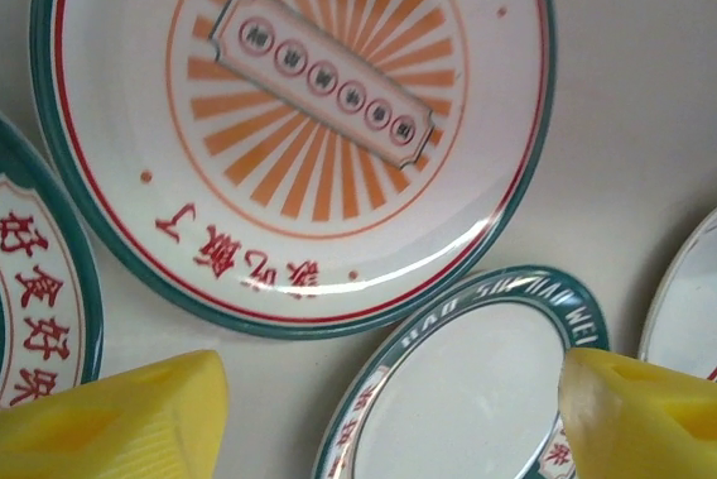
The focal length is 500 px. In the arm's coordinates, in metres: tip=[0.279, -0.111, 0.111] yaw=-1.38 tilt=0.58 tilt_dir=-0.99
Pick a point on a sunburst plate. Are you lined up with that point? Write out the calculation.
Sunburst plate: pixel (296, 90)
Spot straight below the gripper: (256, 243)
Offset right in the picture ≈ 0.017 m
Offset up in the picture ≈ 0.050 m
Picture right, in the arm's axes = (cos(yaw), sin(yaw)) = (cos(-1.38), sin(-1.38)) = (0.190, -0.982)
Picture up, in the arm's axes = (-sin(yaw), cos(yaw)) = (0.982, 0.190)
Move = offset right · picture right + offset up · picture up = 0.017 · (0.190, -0.982) + 0.050 · (0.982, 0.190) = (0.052, -0.007) m
New position = tip + move = (0.279, -0.111) + (0.052, -0.007) = (0.331, -0.118) m
Length of the move = √(0.052² + (-0.007)²) = 0.052 m
Lined up (within 0.02 m)? 0.052 ≥ 0.02, so no
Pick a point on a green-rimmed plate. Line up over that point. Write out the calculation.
Green-rimmed plate: pixel (474, 392)
Spot straight below the gripper: (256, 243)
Offset right in the picture ≈ 0.106 m
Offset up in the picture ≈ -0.103 m
Picture right, in the arm's axes = (cos(yaw), sin(yaw)) = (cos(-1.38), sin(-1.38)) = (0.190, -0.982)
Picture up, in the arm's axes = (-sin(yaw), cos(yaw)) = (0.982, 0.190)
Move = offset right · picture right + offset up · picture up = 0.106 · (0.190, -0.982) + (-0.103) · (0.982, 0.190) = (-0.081, -0.124) m
New position = tip + move = (0.279, -0.111) + (-0.081, -0.124) = (0.198, -0.235) m
Length of the move = √((-0.081)² + (-0.124)²) = 0.148 m
Lined up to begin with (within 0.02 m)? 0.148 ≥ 0.02, so no
